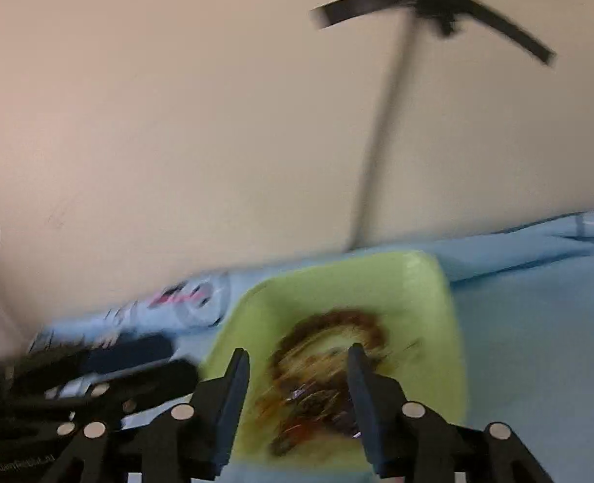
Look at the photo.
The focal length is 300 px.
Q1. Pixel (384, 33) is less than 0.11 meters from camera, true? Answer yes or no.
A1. No

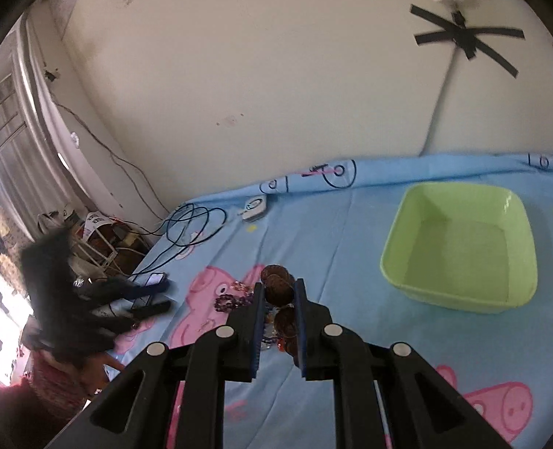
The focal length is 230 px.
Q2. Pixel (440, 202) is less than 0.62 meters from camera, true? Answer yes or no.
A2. Yes

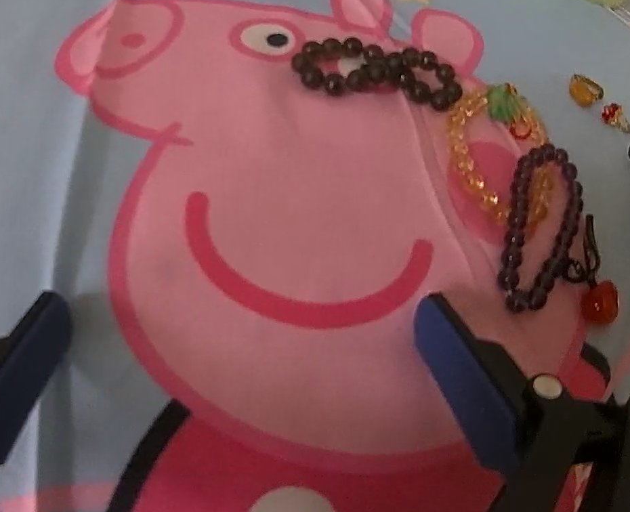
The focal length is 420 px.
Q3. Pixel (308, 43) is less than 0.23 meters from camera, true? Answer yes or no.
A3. Yes

